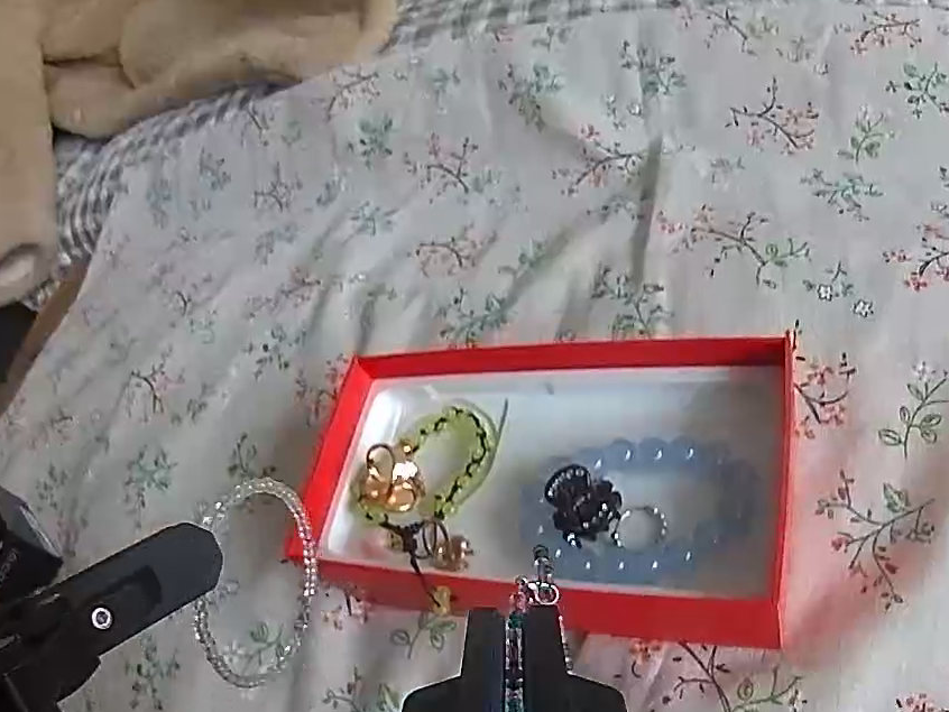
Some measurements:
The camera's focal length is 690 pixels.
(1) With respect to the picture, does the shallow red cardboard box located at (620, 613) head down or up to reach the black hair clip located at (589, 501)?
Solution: up
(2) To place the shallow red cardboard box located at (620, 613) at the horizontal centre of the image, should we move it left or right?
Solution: left
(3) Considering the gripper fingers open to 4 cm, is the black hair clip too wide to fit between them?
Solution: no
